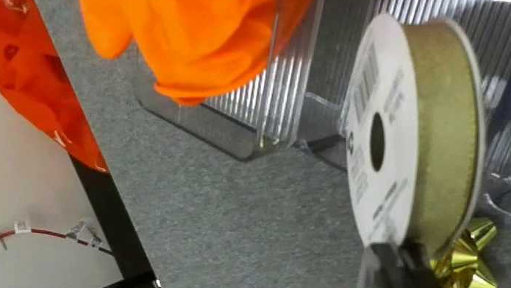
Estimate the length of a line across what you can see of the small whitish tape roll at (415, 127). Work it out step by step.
Physical size ≈ 6.3 cm
Edge pixels: (404, 240), (424, 24)
Apparent size = √((424 - 404)² + (240 - 24)²) = 217 px
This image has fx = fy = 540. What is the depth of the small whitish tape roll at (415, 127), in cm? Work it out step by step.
Distance = focal length · physical size / apparent size = 540 · 6.3 / 217 = 15.7 cm
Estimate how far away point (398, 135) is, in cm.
16.1
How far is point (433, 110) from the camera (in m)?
0.147
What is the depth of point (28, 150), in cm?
164.2
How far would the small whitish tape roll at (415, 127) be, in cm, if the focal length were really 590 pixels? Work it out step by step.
Distance = focal length · physical size / apparent size = 590 · 6.3 / 217 = 17.1 cm
